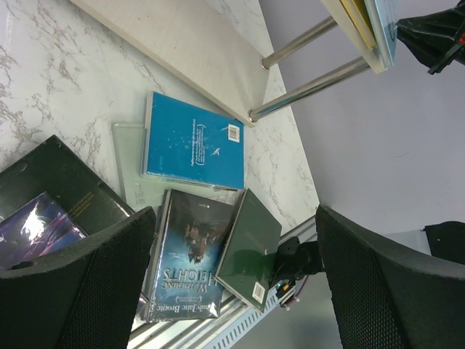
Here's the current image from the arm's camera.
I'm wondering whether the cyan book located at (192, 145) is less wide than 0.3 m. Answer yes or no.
yes
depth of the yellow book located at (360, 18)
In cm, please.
36.3 cm
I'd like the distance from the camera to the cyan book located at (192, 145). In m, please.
0.535 m
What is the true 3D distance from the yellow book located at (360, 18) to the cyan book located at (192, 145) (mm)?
331 mm
